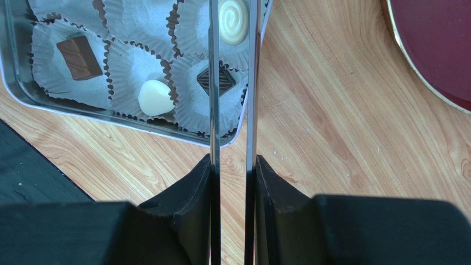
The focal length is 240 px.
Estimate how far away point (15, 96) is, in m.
0.179
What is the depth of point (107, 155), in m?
0.261
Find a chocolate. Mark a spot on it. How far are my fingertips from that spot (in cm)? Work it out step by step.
Where the fingertips would meet: pixel (231, 159), depth ≈ 14.9 cm
Chocolate: pixel (80, 50), depth ≈ 20.0 cm
Ahead = object depth - fingertip depth = 20.0 - 14.9 = 5.1 cm
Right of the fingertips ≈ -12.9 cm
Down from the fingertips ≈ -8.6 cm
Total distance = √(ahead² + right² + down²) = √(5.1² + (-12.9)² + (-8.6)²) = 16.3 cm
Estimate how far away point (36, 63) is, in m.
0.197
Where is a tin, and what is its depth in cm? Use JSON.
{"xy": [12, 77], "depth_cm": 18.1}
